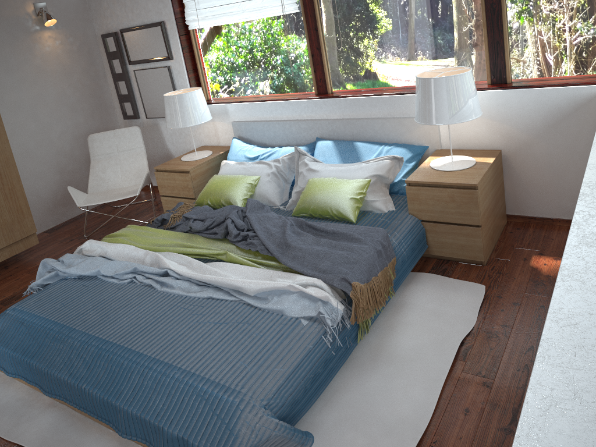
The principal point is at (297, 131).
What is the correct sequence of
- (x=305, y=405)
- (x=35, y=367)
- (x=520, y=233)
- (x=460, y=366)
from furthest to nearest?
(x=520, y=233), (x=35, y=367), (x=460, y=366), (x=305, y=405)

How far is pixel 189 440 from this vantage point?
5.96 ft

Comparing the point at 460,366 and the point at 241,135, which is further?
the point at 241,135

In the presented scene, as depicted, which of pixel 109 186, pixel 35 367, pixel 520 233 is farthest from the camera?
pixel 109 186

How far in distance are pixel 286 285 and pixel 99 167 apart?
310cm

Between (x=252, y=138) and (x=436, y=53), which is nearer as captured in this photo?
(x=436, y=53)

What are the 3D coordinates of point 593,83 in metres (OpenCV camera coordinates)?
(1.72, -0.28, 2.95)

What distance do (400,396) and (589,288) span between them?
46.6 inches

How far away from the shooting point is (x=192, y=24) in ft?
15.2

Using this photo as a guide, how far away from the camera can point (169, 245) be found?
3079 millimetres

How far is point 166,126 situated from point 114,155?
2.81ft

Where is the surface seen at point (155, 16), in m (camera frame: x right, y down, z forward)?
(-1.32, -1.07, 4.72)

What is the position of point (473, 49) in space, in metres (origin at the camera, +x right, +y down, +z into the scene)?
(1.17, -0.54, 3.38)

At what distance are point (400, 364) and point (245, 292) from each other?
77cm

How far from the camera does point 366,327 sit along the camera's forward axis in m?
2.41

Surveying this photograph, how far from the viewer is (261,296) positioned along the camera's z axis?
7.90ft

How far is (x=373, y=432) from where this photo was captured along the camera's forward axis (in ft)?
6.35

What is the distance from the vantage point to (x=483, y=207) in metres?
2.93

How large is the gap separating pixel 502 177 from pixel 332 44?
158cm

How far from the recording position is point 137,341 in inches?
90.1

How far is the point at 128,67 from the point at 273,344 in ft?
12.3

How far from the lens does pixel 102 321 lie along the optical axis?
98.6 inches

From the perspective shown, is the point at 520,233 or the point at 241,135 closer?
the point at 520,233
